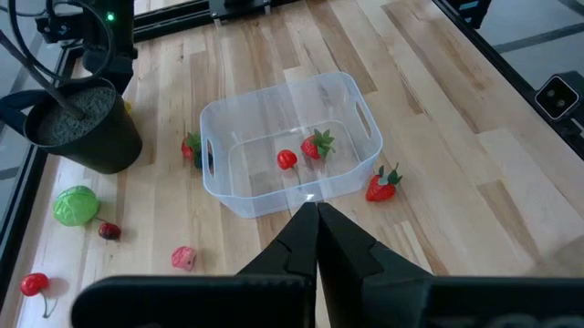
Prompt: In image terms, is the needed movement of the small red fruit @ (286, 156) to the left or to the right to align it with the gripper?
A: left B: right
Response: B

Prompt: What lateral direction should the gripper take to retreat from the black pot @ (106, 149)?
A: right B: left
Response: A

Prompt: To reach the black pot @ (106, 149), which way would the strawberry @ (381, 185) need to slide across the image, right or left?
A: right B: left
Response: B

